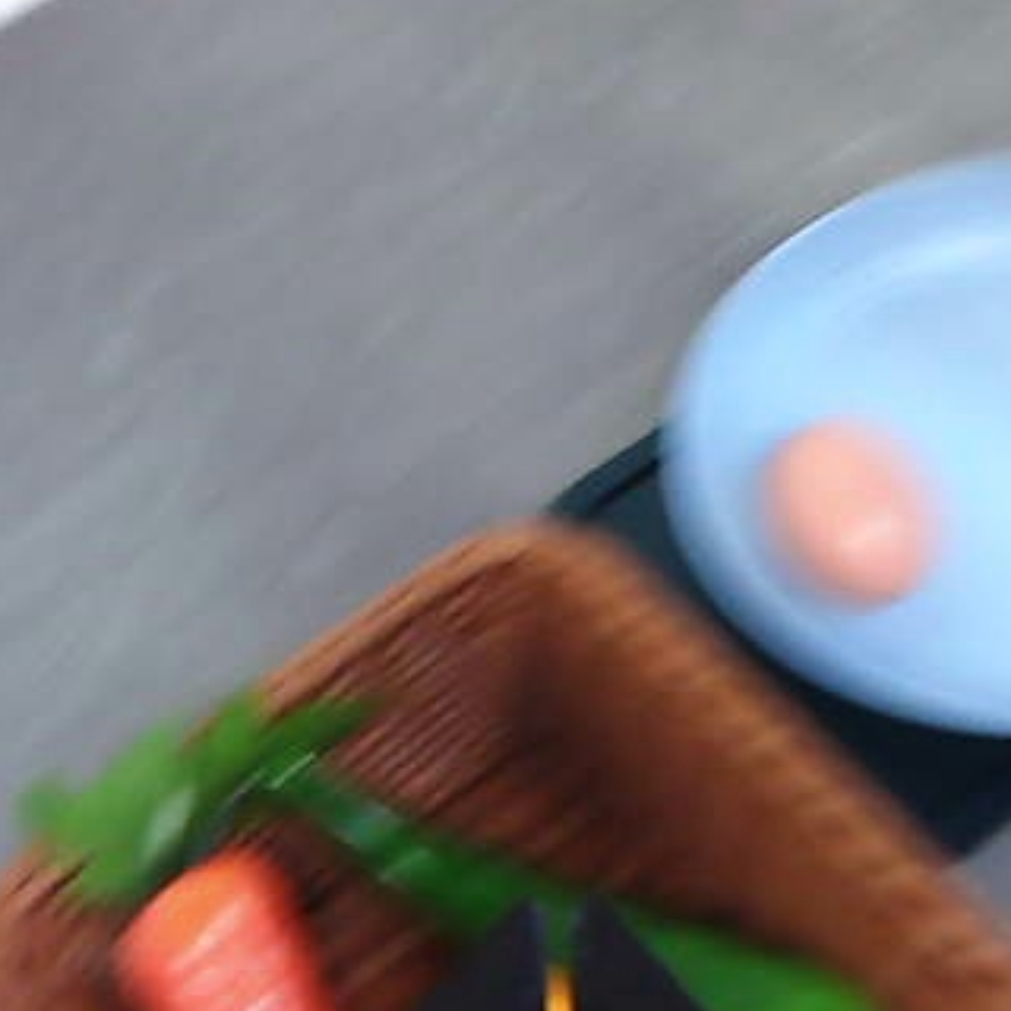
### is the carrot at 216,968 down or up from the egg in the photo? one word answer
down

### Would a finger opening of 7cm be too small for the egg?
no

### In the picture, would the basket at 570,718 be moved right or left to get to the egg?
right

### Would a person carrying the egg over to the carrot have to move it toward the right or the left side of the photo?
left

### Picture-wise, does getting the basket at 570,718 to the egg require moving it down or up?
up

